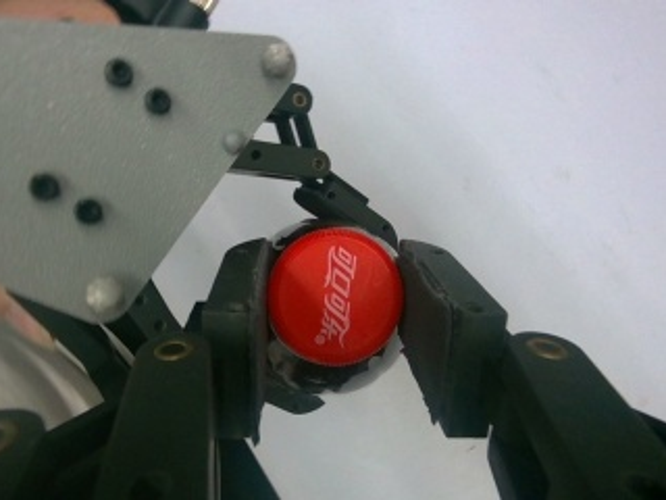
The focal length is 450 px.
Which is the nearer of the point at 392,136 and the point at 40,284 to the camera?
the point at 40,284

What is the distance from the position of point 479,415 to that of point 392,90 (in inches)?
11.37

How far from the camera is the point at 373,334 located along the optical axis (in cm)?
9.6

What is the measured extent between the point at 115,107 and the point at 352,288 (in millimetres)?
65

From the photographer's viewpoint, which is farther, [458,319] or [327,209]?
[327,209]

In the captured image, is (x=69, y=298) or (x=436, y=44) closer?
(x=69, y=298)

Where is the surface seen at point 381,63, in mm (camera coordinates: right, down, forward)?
(35, -137, 335)

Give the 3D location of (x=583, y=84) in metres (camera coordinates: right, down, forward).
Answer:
(0.175, -0.116, 0.333)

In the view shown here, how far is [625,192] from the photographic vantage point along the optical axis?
1.050ft

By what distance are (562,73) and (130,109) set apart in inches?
12.93

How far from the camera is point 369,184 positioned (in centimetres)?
32.1

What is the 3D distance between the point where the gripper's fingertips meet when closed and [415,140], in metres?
0.24

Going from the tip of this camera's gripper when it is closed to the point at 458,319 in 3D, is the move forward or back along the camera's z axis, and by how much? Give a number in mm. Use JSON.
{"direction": "back", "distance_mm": 35}

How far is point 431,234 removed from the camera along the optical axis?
0.32 meters

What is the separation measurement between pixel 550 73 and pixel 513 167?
0.07 m

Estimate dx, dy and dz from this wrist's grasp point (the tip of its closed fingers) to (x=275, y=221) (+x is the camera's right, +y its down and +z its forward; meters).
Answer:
(-0.040, -0.028, 0.203)

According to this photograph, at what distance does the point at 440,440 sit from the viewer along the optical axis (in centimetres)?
29.6

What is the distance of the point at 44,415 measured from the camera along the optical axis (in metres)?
0.27

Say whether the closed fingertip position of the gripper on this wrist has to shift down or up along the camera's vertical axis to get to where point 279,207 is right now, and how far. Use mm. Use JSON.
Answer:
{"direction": "up", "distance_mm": 39}

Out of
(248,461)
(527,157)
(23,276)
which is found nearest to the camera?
(23,276)

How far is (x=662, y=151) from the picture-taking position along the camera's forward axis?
0.33 meters

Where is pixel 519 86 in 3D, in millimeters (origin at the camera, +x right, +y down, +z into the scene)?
(131, -116, 332)

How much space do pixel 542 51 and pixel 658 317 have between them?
19.7 cm

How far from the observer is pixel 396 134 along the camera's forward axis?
1.072 ft

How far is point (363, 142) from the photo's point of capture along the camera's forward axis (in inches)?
12.82

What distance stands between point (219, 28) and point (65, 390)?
28.6 centimetres

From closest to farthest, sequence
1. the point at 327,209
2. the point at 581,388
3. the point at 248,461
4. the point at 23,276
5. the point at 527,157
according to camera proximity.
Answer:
the point at 581,388, the point at 23,276, the point at 327,209, the point at 248,461, the point at 527,157
